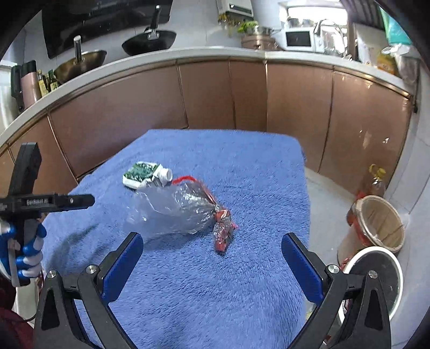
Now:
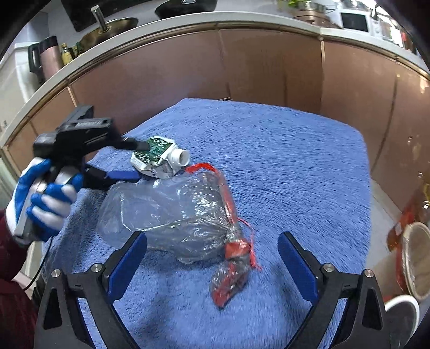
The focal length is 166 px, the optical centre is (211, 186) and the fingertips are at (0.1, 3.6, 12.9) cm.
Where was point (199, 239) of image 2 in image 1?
[199, 215]
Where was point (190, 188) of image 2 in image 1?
[181, 192]
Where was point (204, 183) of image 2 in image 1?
[187, 189]
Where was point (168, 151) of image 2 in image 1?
[157, 171]
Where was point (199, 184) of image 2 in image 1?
[184, 189]
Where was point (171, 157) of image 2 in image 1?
[160, 175]
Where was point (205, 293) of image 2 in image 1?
[209, 250]
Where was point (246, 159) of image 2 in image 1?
[212, 170]
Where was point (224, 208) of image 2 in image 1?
[208, 198]
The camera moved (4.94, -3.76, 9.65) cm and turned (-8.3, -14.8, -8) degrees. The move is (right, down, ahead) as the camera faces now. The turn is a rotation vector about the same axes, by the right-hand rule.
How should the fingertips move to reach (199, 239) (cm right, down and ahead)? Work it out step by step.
Match in image 1: (199, 215)
Lens distortion: small
Without the rotation = (199, 215) rotated by (8.3, 14.8, 8) degrees = (240, 192)
Disparity in y = 192 - 239 = -47 px
Pixels from centre = 192 - 186 = 6 px
Depth = (focal length · move down - pixels from centre · move ahead) / disparity = (166 · (-3.76) - 6 · 9.65) / (-47) = (-624.16 - 57.9) / (-47) = -682.06 / (-47) = 14.5 cm
Right of the camera ≈ -1.1 cm
Down from the camera ≈ 4.8 cm
From the fingertips = (right, down, depth) - fingertips = (-1.1, 4.8, 14.5) - (0.1, 3.6, 12.9) = (-1.2, 1.2, 1.6) cm
Would the fingertips close on that exact spot? maybe
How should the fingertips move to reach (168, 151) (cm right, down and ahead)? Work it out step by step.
Match in image 1: (157, 171)
Lens distortion: small
Without the rotation = (157, 171) rotated by (8.3, 14.8, 8) degrees = (205, 143)
Disparity in x = 205 - 168 = 37 px
Pixels from centre = 205 - 211 = -6 px
Depth = (focal length · move right - pixels from centre · move ahead) / disparity = (166 · 4.94 - (-6) · 9.65) / 37 = (820.04 - (-57.9)) / 37 = 877.94 / 37 = 23.7 cm
Right of the camera ≈ -6.5 cm
Down from the camera ≈ -5.2 cm
From the fingertips = (right, down, depth) - fingertips = (-6.5, -5.2, 23.7) - (0.1, 3.6, 12.9) = (-6.6, -8.8, 10.8) cm
Would the fingertips close on that exact spot? no
